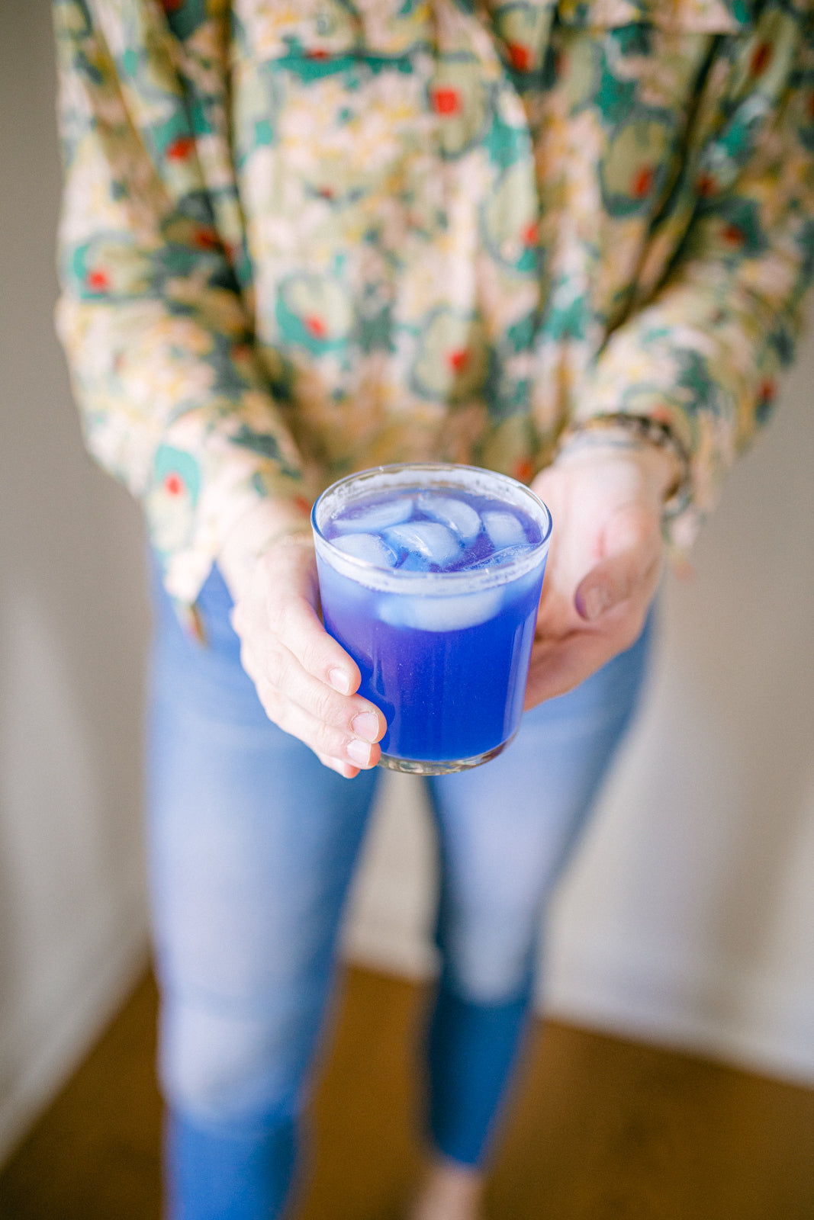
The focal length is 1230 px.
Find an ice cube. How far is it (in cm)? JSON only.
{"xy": [439, 610], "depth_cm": 41.7}
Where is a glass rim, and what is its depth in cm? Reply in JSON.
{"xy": [433, 579], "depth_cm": 40.7}
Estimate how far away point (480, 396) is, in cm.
59.8
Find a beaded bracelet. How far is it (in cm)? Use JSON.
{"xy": [648, 437], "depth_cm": 53.3}
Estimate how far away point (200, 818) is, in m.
0.587
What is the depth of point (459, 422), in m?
0.598
